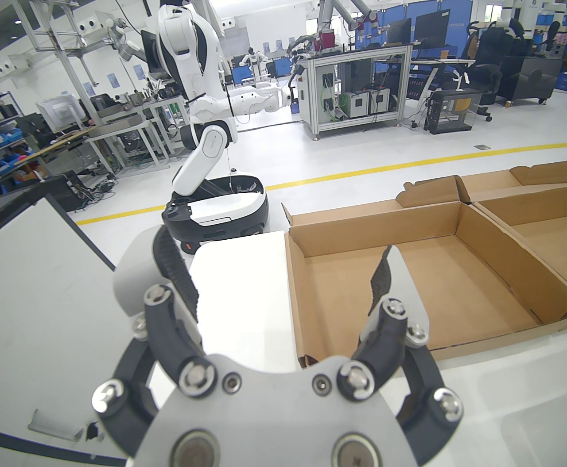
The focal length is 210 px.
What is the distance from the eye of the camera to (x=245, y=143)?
3396 millimetres

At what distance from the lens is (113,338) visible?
488mm

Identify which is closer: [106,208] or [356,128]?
[106,208]

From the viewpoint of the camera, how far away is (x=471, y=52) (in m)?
2.881

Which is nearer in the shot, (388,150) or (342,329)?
(342,329)

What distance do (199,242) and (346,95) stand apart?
282.5cm

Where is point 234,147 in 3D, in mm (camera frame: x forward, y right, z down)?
(3339, -662, -1404)

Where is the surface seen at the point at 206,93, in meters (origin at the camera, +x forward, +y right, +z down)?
(0.998, -0.337, -0.689)

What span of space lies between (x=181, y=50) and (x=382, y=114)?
9.260 ft

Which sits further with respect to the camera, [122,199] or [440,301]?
[122,199]

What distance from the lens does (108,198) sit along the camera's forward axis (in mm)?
2822

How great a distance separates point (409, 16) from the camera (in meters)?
2.525

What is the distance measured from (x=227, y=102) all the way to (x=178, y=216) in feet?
2.437

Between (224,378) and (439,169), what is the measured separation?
8.049ft

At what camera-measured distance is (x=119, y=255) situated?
72.16 inches

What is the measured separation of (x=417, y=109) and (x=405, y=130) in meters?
0.305

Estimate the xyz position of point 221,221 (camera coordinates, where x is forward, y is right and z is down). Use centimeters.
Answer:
(134.2, -34.8, -9.0)

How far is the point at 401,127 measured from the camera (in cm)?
278.3

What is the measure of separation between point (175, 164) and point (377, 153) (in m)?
2.898

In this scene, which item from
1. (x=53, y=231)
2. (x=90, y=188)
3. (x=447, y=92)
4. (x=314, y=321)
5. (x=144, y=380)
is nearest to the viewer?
(x=144, y=380)

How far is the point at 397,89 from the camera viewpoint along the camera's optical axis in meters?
2.730

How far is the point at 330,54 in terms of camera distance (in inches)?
97.87

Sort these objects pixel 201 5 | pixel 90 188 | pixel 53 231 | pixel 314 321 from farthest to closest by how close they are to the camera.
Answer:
pixel 90 188 → pixel 201 5 → pixel 53 231 → pixel 314 321
